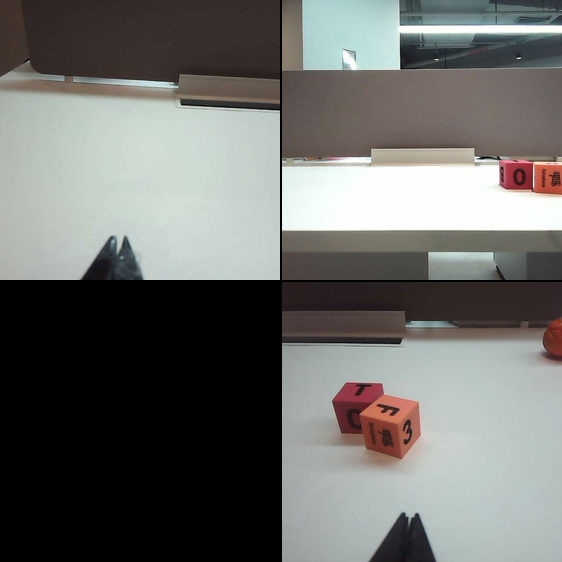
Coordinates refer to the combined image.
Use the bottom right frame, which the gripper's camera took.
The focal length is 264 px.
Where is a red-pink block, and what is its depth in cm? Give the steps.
Location: (353, 405)
Opposite edges: (340, 428), (365, 383)
Apparent size = √((365 - 340)² + (428 - 383)²) = 51 px
True size ≈ 6.9 cm
Distance from the camera = focal length × true size / apparent size = 264 × 6.9 / 51 = 35.7 cm
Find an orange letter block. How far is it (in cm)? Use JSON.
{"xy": [390, 426], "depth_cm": 28.9}
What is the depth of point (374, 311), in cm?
68.7
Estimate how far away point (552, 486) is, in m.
0.273
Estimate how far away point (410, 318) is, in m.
0.720
